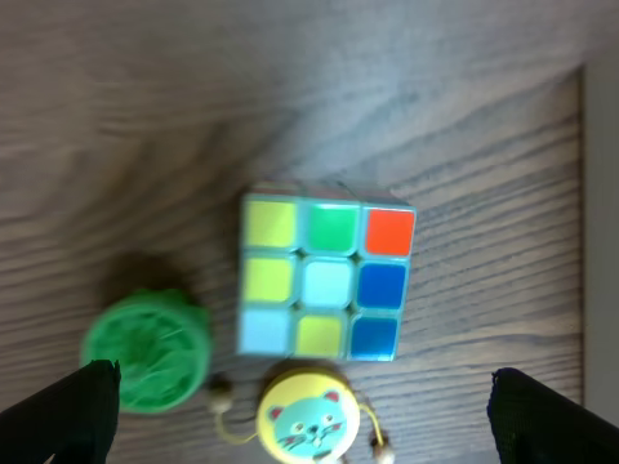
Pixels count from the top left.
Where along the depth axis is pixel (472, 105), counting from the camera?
Approximately 185 millimeters

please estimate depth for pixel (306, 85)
Approximately 179 millimeters

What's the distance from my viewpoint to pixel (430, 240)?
Approximately 197 millimeters

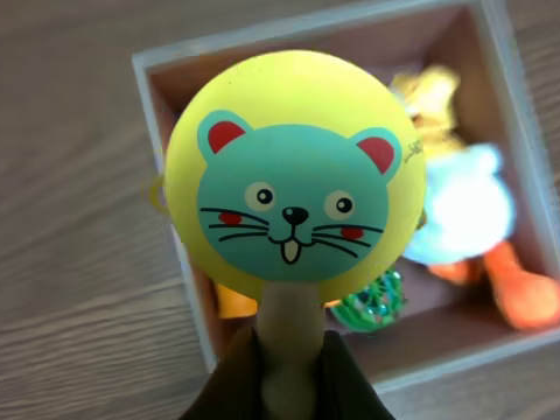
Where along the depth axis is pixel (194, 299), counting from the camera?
Approximately 188 millimeters

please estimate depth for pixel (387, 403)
Approximately 275 millimeters

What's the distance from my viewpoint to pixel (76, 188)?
Approximately 280 millimeters

